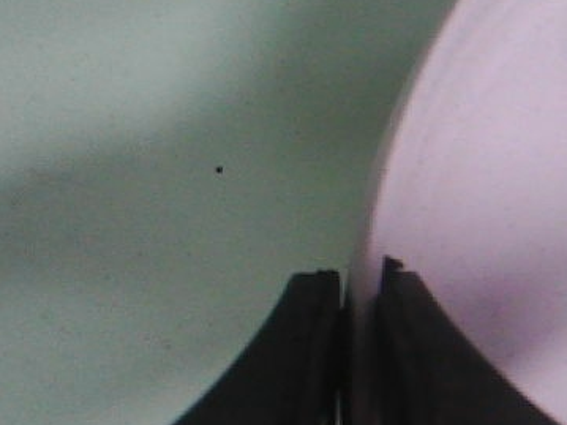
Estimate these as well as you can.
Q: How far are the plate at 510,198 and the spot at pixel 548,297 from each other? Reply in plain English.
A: My estimate is 2.5 cm.
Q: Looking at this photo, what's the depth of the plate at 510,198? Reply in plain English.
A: 15.5 cm or so.
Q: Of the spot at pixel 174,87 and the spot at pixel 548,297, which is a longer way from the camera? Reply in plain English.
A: The spot at pixel 174,87 sits farther back.
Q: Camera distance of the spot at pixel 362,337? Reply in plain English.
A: Roughly 11.6 cm from the viewpoint.
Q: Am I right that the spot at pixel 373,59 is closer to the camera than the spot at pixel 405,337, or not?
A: No.
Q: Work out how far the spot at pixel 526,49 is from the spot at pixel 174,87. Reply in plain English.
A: ~9.1 cm
